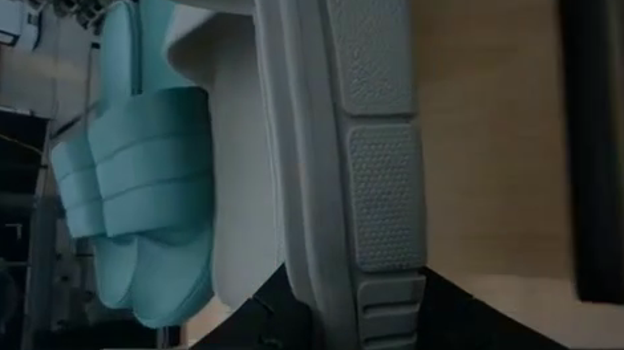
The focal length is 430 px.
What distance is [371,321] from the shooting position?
73 millimetres

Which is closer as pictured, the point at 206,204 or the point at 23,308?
the point at 206,204

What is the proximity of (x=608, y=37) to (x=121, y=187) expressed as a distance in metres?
0.304

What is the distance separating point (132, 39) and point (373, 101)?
1.089 ft

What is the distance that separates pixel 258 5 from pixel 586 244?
0.263 metres

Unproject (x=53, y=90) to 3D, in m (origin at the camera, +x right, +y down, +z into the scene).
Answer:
(-2.730, -0.889, 4.530)

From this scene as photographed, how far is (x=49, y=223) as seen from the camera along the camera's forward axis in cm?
260.9

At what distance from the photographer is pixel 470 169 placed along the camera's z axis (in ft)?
1.039

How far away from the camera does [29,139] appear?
14.291 feet

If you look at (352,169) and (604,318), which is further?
(604,318)

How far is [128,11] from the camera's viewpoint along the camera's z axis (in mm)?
359

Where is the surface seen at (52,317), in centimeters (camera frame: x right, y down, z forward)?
(-147.4, 81.0, 237.3)

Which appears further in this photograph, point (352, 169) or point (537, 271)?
point (537, 271)

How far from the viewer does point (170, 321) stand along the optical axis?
9.86 inches

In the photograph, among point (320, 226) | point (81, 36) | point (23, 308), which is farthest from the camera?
point (81, 36)

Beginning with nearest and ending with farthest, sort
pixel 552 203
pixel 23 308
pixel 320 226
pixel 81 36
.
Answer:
pixel 320 226 < pixel 552 203 < pixel 23 308 < pixel 81 36

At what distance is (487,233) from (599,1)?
0.160m

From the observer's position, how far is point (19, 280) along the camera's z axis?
233.9 centimetres

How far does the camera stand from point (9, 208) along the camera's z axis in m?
2.467

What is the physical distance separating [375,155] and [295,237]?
0.77 inches

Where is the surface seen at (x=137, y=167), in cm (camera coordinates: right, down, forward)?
(-9.8, -0.4, 24.0)

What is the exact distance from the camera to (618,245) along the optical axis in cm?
24.5

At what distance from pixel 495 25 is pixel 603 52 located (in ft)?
0.257
